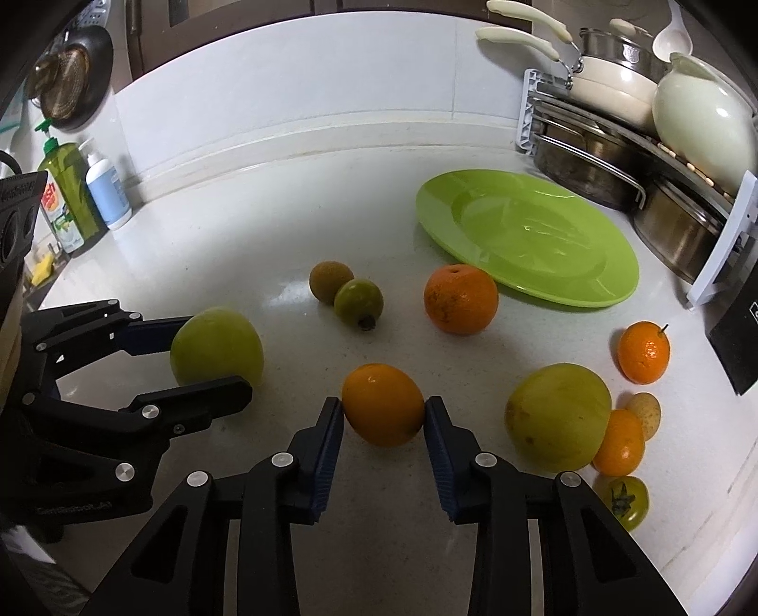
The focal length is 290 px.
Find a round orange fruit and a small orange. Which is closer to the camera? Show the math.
Round orange fruit: pixel (619, 454), depth ≈ 9.4 cm
Small orange: pixel (459, 294), depth ≈ 14.6 cm
Depths: 9.4 < 14.6
Closer: round orange fruit
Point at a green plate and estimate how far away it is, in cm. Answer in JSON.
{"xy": [535, 236], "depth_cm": 23.1}
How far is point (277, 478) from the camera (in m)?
0.07
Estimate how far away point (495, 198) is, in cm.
27.6
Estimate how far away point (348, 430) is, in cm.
13.5
